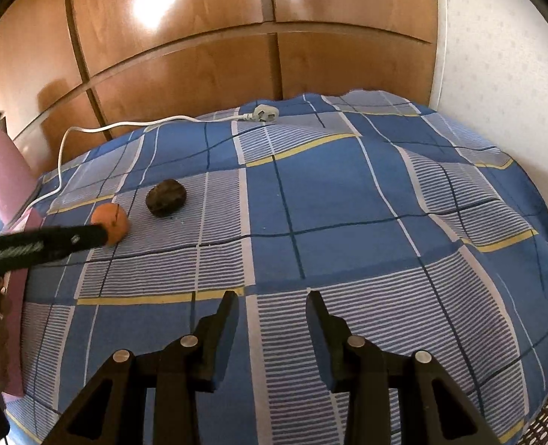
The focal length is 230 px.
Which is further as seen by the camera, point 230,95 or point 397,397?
point 230,95

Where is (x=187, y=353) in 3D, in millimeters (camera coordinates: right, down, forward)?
(-29, 44, 65)

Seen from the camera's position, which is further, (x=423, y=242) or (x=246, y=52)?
(x=246, y=52)

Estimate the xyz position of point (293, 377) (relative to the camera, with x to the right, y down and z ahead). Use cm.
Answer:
(1.1, 8.4, 10.5)

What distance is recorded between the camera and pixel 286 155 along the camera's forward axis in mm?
247

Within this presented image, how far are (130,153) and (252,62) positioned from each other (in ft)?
0.896

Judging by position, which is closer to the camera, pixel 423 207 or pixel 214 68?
pixel 423 207

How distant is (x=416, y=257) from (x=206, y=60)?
17.39 inches

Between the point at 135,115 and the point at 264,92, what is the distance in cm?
26.9

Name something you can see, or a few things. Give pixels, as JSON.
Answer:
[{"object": "pink kettle", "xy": [5, 178]}]

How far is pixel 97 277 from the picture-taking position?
0.163 meters

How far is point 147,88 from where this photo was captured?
1.141ft

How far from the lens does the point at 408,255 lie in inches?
6.12

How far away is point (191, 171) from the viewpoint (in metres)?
0.259

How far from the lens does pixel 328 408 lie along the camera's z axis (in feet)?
0.291

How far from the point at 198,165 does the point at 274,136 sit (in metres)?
0.098

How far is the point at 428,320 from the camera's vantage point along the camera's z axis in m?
0.118

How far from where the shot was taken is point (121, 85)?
0.326 m
